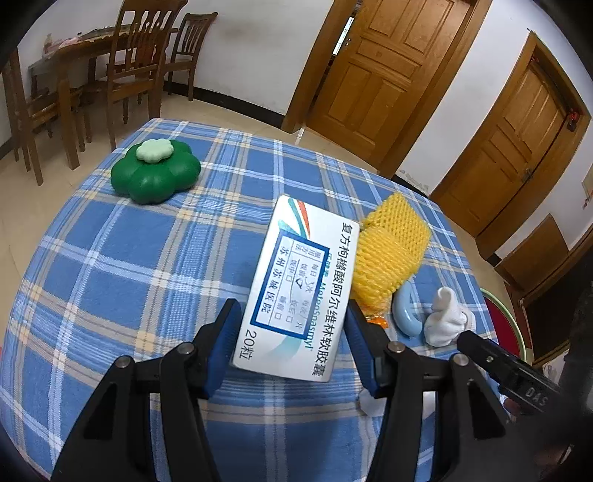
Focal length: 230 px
**Please tell me the depth of the surface at (x=225, y=414) as seen from the camera. I need it in metres. No need to be exact. Answer in JSON.**
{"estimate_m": 0.10}

**Between the surface at (x=474, y=185) and the surface at (x=331, y=279), which is further from where the shot was taken? Answer in JSON.**
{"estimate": "surface at (x=474, y=185)"}

**Estimate the camera's range to the surface at (x=262, y=162). I need it in metres. No need to be exact. Answer in JSON.**
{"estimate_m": 0.28}

**Which one's further back, the surface at (x=193, y=69) or the surface at (x=275, y=276)? Answer in JSON.**
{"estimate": "surface at (x=193, y=69)"}

**distance the surface at (x=391, y=119) and the surface at (x=474, y=185)
I need it in metres. No need to be exact. Answer in JSON.**
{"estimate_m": 0.98}

**camera to the surface at (x=391, y=119) distance pls
I need it in metres. No need to be exact. Answer in JSON.**
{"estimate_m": 1.53}

